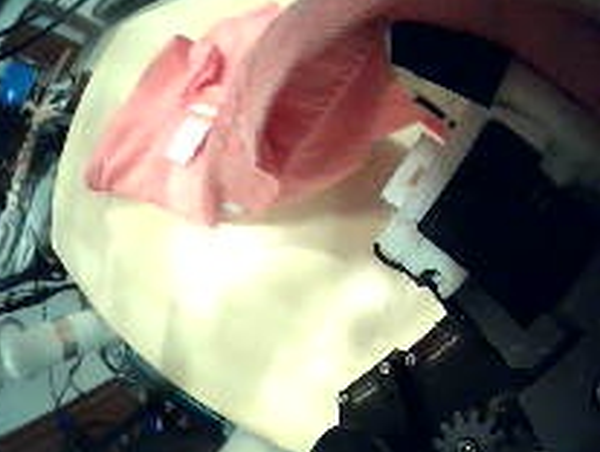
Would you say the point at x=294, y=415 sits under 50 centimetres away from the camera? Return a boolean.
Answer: True
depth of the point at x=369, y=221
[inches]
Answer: 9 inches
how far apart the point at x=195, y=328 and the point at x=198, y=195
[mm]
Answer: 192 millimetres
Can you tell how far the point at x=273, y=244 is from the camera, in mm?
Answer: 256 millimetres
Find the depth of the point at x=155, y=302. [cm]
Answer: 31 centimetres
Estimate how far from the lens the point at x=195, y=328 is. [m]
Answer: 0.29 metres
